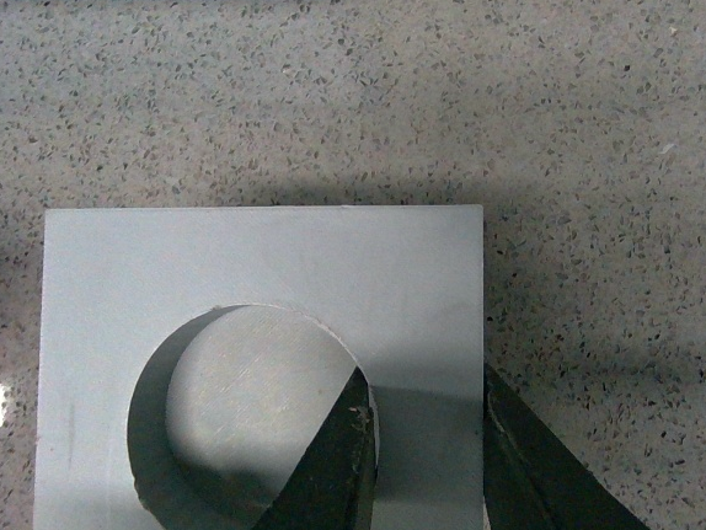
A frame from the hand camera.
The depth of pixel (300, 326) is 10.2 cm.
Pixel (217, 471) is at a depth of 10.5 cm.
From where the picture was taken, pixel (181, 373) is about 10.6 cm away.
The camera sees pixel (51, 28) at a depth of 19.6 cm.
